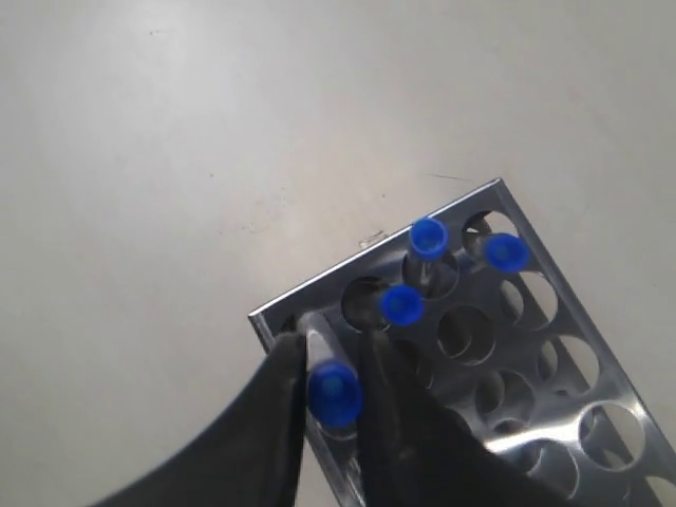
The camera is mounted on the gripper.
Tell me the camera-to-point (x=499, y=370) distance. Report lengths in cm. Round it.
19 cm.
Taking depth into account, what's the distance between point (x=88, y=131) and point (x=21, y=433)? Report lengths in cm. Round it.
17 cm.
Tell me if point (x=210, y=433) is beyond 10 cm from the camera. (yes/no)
No.
